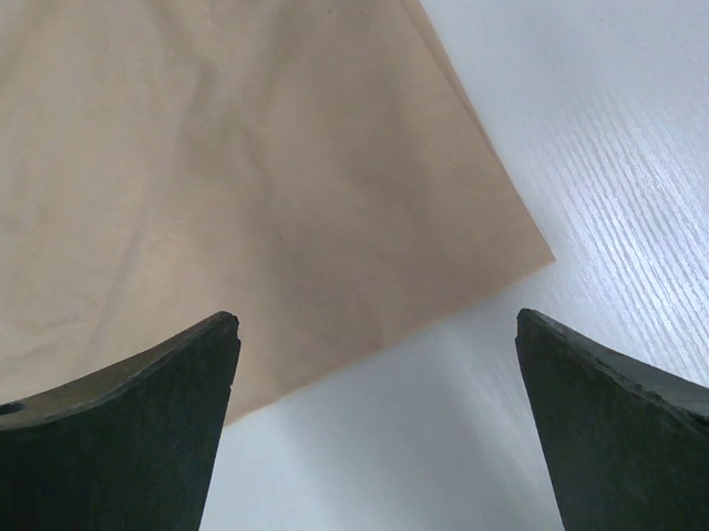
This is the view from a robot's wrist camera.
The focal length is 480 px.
What's the camera's distance to the spot at pixel column 261, row 468?
1. 28.8 centimeters
2. 6.8 centimeters
3. 14.0 centimeters
1. 28.8 centimeters
Answer this for the image: the spot at pixel column 568, row 476 closer to the camera than the spot at pixel column 391, row 283?
1. Yes
2. No
1. Yes
Given the spot at pixel column 423, row 374 and the spot at pixel column 657, row 362, return the one farther from the camera.
1. the spot at pixel column 657, row 362
2. the spot at pixel column 423, row 374
2. the spot at pixel column 423, row 374
What's the distance from my viewpoint to the spot at pixel column 338, row 141?
1. 24.4 centimeters
2. 5.2 centimeters
3. 11.2 centimeters
4. 2.4 centimeters
1. 24.4 centimeters
